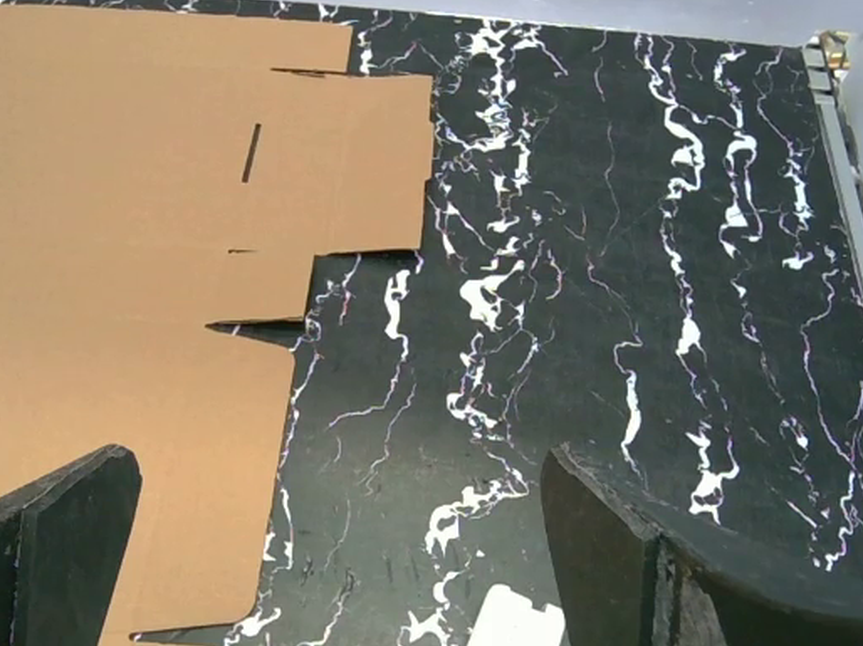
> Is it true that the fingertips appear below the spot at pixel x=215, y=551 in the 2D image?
No.
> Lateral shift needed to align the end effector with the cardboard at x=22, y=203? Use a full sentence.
Centering the tool tip on the cardboard at x=22, y=203 calls for a sideways translation of 22.5 cm left.
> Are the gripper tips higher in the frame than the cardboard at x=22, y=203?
No.
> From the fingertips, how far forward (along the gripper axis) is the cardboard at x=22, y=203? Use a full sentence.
The forward offset of the cardboard at x=22, y=203 from the gripper's fingertips along the approach axis is 32.4 cm.
